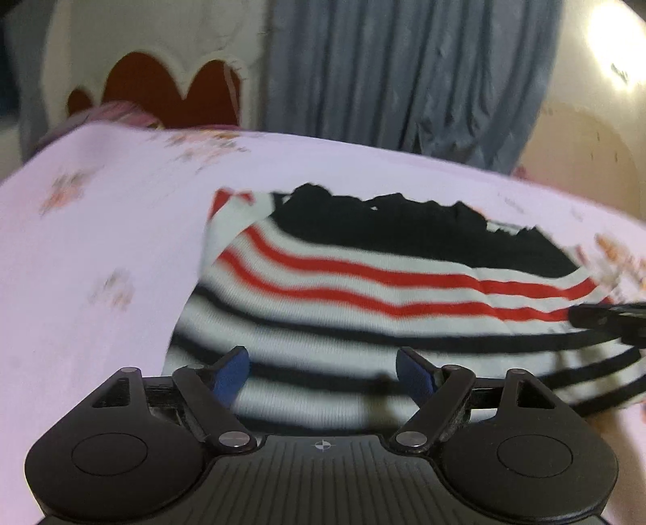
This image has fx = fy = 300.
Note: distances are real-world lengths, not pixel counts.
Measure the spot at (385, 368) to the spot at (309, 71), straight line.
It's about 149.9cm.
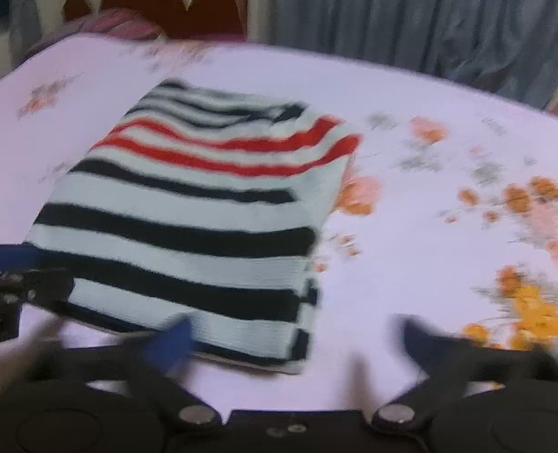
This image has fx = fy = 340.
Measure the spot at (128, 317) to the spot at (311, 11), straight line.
It's about 157.1cm.
